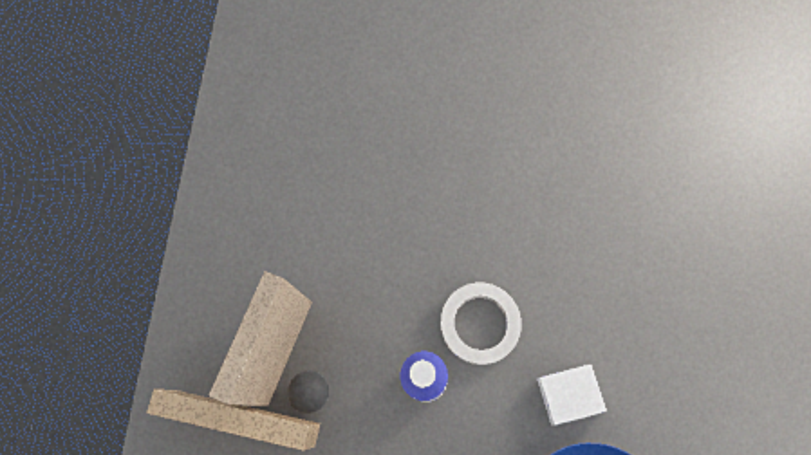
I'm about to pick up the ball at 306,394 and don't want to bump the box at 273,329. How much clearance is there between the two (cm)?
2.3 cm
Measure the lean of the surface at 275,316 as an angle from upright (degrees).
1°
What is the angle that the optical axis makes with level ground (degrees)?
76°
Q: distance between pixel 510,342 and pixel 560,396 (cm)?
9.7 cm
